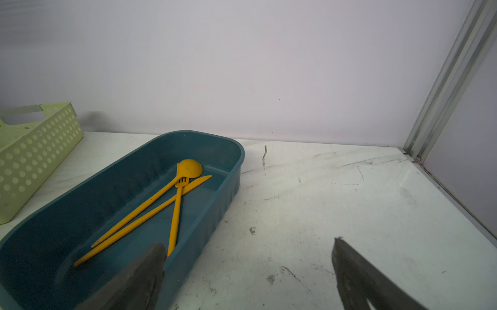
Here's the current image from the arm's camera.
**Question:** My fingers vs the utensils at (176, 199): how far apart, left to right? (Unit: inches) Just the number. Positive means left.
**Answer:** +3.9

